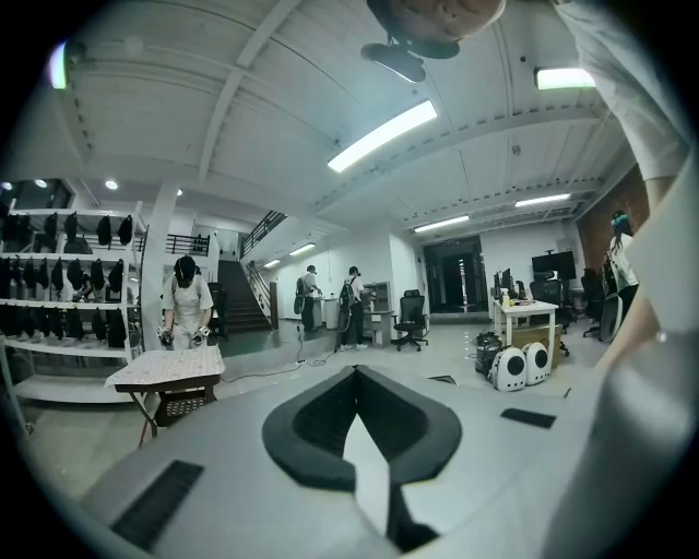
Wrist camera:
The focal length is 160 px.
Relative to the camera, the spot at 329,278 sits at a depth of 4.35 m.
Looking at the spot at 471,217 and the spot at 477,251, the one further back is the spot at 477,251.
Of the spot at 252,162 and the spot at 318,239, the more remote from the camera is the spot at 318,239.
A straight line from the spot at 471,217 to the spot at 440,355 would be 3.36 m long.
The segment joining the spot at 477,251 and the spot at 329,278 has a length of 4.26 m.
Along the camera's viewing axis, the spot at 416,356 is 2.43 m out.
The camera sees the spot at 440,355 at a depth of 2.30 m.
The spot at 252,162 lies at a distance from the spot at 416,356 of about 3.76 m.
